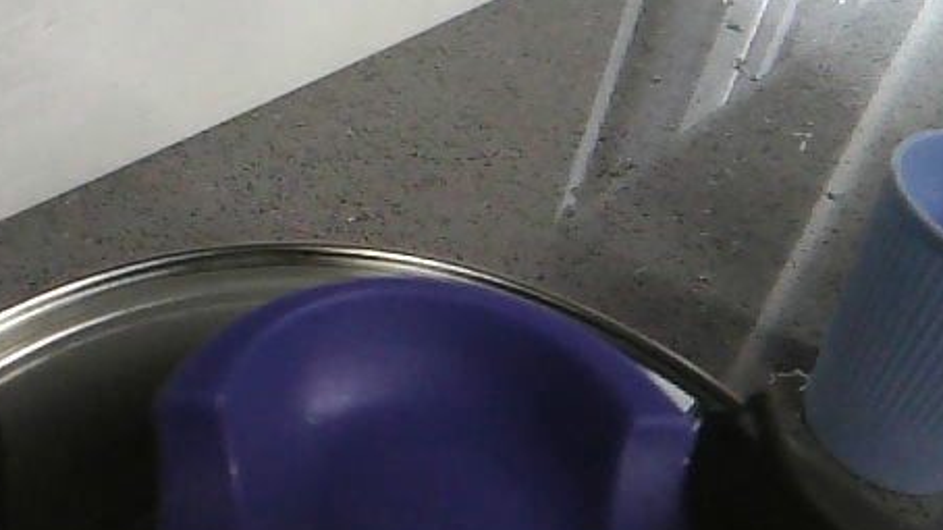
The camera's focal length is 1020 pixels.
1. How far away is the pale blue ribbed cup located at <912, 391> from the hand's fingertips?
28 centimetres
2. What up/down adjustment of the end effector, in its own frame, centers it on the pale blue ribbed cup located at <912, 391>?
down: 10 centimetres
